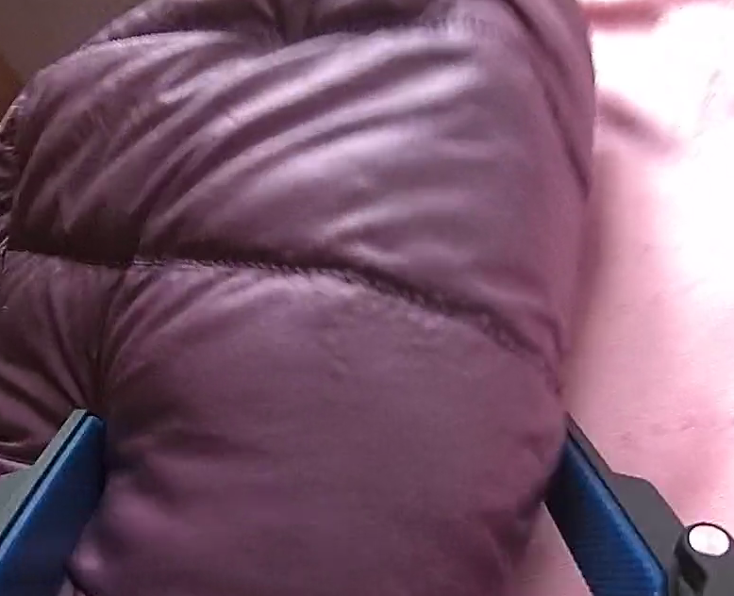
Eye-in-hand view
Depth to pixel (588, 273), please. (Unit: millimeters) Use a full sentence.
Pixel (588, 273) sits 158 mm from the camera.
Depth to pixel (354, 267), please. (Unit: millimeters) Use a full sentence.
The photo places pixel (354, 267) at a depth of 94 mm.
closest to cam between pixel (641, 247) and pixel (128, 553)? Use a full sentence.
Of pixel (641, 247) and pixel (128, 553), the camera is closer to pixel (128, 553).
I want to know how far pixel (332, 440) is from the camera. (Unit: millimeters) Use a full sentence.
Relative to the camera, pixel (332, 440) sits at a depth of 85 mm.
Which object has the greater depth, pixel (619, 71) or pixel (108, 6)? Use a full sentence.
Of the pair pixel (619, 71) and pixel (108, 6), the one farther out is pixel (108, 6).
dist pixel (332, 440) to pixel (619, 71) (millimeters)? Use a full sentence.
The real-world distance between pixel (332, 440) and pixel (619, 71) is approximately 181 mm.
